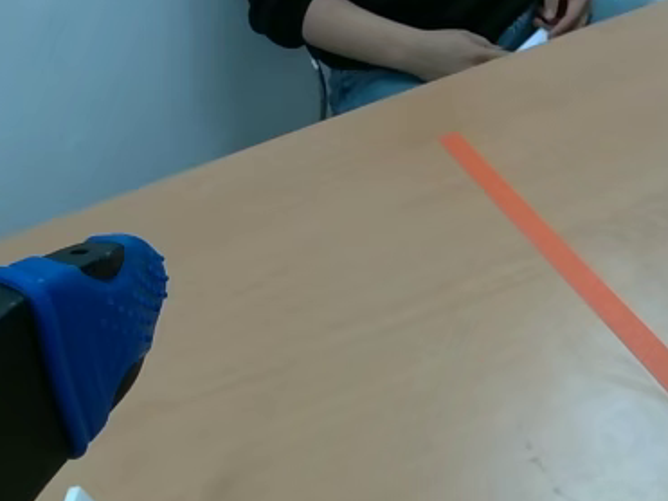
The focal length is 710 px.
depth order the surface at (283, 83) vs the surface at (346, 11) - farther - the surface at (283, 83)
the surface at (283, 83) → the surface at (63, 175) length - 367 millimetres
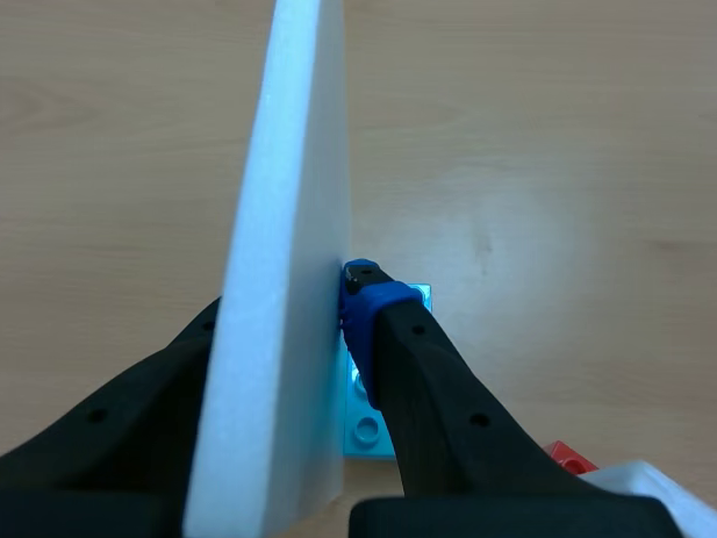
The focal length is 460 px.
depth order the card near (284, 280) vs the surface at (573, 291) - farther - the surface at (573, 291)
the card near (284, 280) → the surface at (208, 109) length - 218 millimetres
